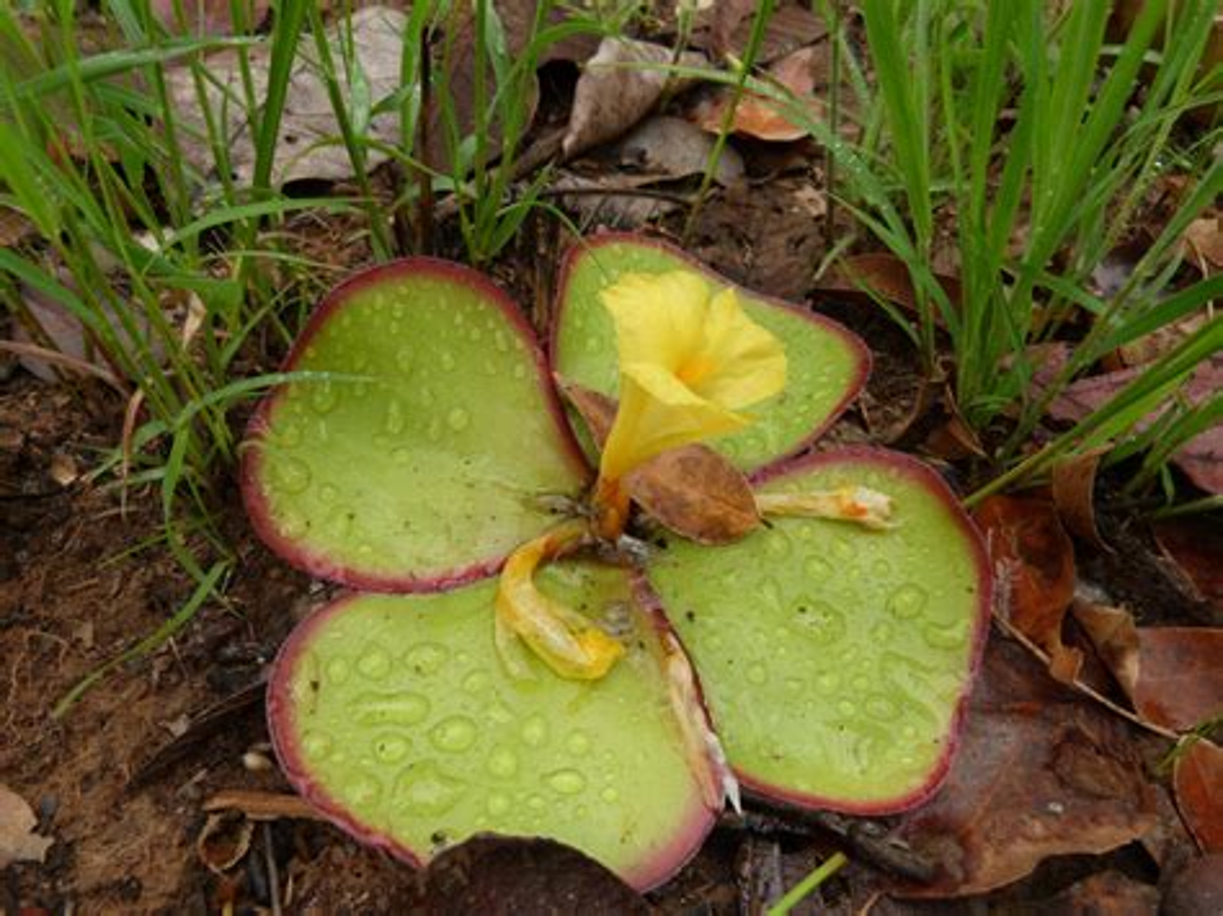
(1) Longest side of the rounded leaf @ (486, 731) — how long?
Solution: It's 11.4 cm long.
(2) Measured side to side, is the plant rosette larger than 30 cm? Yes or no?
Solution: No
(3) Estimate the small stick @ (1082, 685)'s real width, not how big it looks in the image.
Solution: It measures about 0.3 cm.
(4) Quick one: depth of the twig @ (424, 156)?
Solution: Maybe 54.4 cm.
